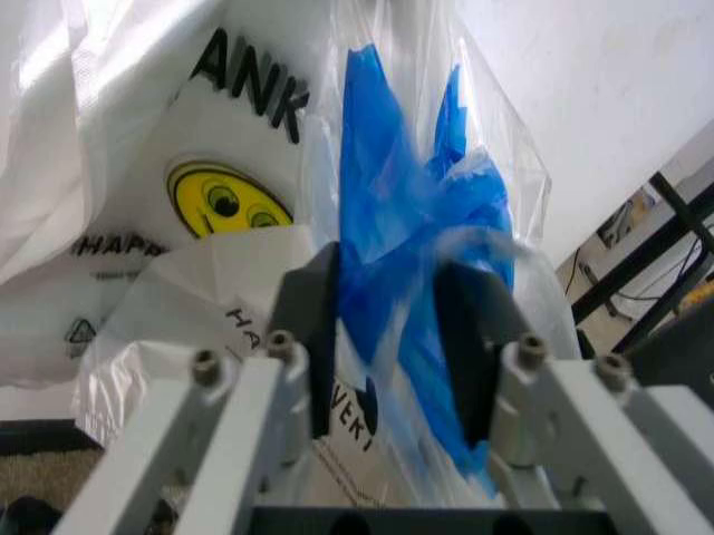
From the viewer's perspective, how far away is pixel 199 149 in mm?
256

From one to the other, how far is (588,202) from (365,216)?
471 mm

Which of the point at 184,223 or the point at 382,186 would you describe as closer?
the point at 382,186

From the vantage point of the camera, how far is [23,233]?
19.8cm

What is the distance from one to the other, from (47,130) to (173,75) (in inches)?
2.25

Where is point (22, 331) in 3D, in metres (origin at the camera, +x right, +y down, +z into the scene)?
(-0.240, 0.033, 0.259)

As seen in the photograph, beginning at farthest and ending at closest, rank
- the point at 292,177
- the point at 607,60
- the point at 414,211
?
1. the point at 607,60
2. the point at 292,177
3. the point at 414,211

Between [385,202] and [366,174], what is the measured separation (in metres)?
0.01

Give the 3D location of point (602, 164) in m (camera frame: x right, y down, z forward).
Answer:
(0.304, -0.098, 0.441)

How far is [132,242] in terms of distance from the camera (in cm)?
28.2

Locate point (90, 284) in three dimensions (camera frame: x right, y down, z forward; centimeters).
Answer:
(-20.6, 0.8, 27.9)

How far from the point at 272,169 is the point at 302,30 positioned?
76 millimetres

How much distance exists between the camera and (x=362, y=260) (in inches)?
5.42

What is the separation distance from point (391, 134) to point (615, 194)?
49.6 centimetres

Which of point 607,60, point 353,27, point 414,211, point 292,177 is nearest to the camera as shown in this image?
point 414,211

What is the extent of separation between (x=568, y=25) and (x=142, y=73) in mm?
322

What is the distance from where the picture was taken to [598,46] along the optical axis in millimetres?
325

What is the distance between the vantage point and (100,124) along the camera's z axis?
5.88 inches

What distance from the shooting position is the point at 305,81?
0.24m

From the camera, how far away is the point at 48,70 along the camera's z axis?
146 mm

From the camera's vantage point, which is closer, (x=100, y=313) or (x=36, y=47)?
(x=36, y=47)

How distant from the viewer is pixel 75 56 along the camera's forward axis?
13.7 centimetres

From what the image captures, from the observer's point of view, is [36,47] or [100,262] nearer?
[36,47]
